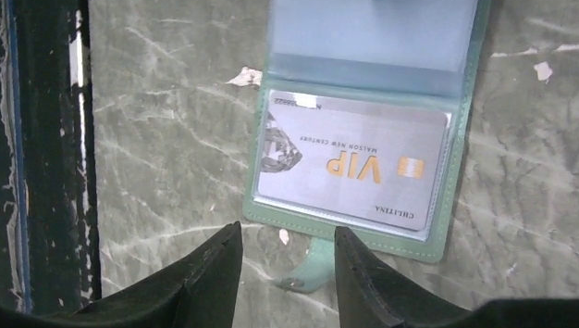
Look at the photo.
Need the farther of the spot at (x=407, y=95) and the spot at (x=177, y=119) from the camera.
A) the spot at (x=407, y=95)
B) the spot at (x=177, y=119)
B) the spot at (x=177, y=119)

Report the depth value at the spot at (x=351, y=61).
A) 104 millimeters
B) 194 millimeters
B) 194 millimeters

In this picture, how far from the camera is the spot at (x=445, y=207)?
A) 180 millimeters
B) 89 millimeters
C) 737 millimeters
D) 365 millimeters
A) 180 millimeters

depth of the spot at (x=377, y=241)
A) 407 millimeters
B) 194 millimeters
B) 194 millimeters

